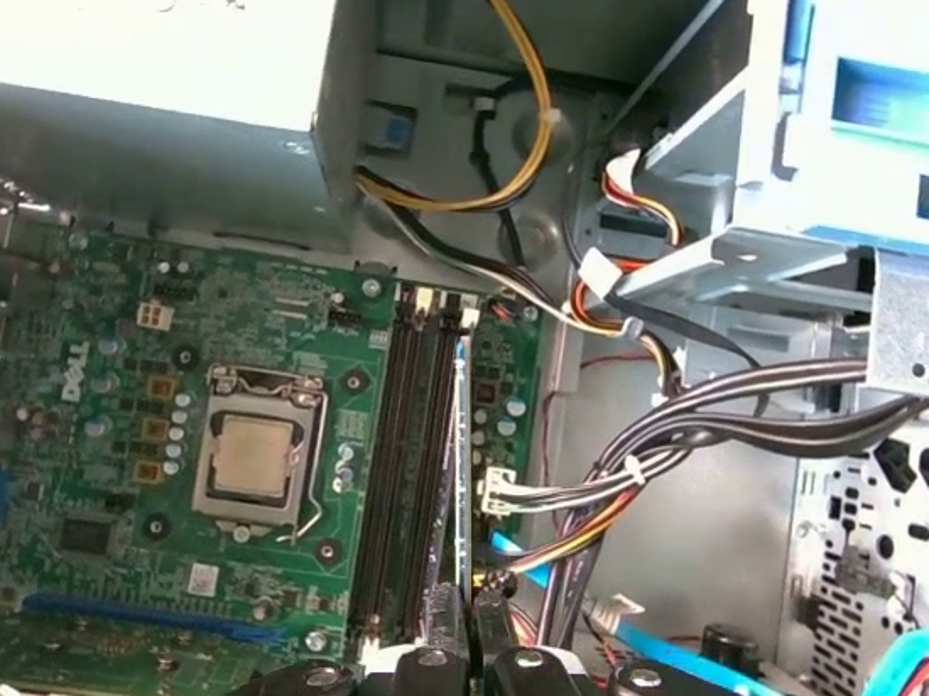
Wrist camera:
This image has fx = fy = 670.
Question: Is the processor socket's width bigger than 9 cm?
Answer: Nope

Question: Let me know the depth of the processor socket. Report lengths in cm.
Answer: 29.1 cm

